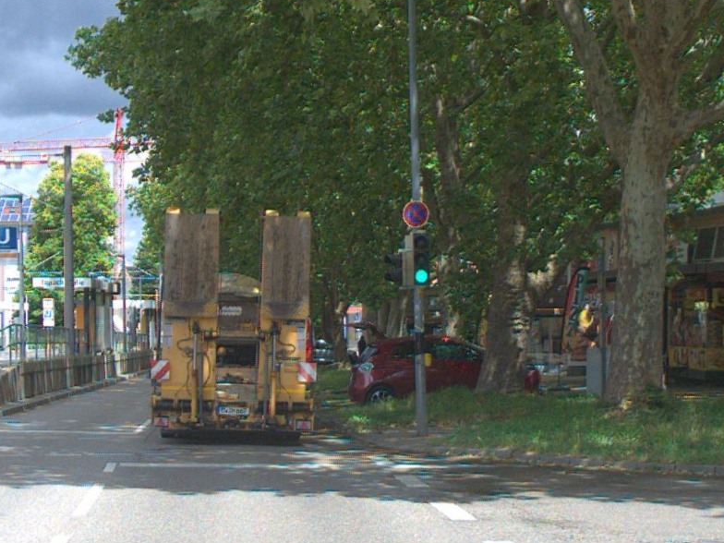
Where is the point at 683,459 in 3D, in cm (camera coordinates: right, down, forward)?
(390, 218, 1843)

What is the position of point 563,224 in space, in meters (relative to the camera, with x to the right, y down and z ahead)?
(3.92, -0.86, 29.61)

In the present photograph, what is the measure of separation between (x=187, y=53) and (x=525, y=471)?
11.9m

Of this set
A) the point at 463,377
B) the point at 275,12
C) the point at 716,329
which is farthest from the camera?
the point at 716,329

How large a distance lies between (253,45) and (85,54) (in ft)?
47.4

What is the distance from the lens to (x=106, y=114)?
97.2 ft

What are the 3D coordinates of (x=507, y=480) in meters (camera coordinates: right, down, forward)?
(1.64, 2.25, 16.96)

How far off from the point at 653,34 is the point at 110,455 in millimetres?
9511

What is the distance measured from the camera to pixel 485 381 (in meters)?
28.7

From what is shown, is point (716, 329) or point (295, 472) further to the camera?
point (716, 329)

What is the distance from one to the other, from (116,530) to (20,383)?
929 inches

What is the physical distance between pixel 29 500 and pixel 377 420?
42.4 ft

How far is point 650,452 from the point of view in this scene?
1916 centimetres

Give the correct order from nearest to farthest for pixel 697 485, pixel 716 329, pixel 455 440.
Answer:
pixel 697 485 → pixel 455 440 → pixel 716 329

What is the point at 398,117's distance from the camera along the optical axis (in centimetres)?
3369

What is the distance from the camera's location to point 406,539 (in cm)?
1192

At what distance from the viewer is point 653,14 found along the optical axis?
71.4 feet

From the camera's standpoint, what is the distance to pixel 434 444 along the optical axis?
72.5ft

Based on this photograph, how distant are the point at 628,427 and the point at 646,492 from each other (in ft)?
15.4

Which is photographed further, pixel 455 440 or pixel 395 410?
pixel 395 410

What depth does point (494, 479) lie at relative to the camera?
17169 mm

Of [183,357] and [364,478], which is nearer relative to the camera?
[364,478]

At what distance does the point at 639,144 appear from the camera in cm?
2189
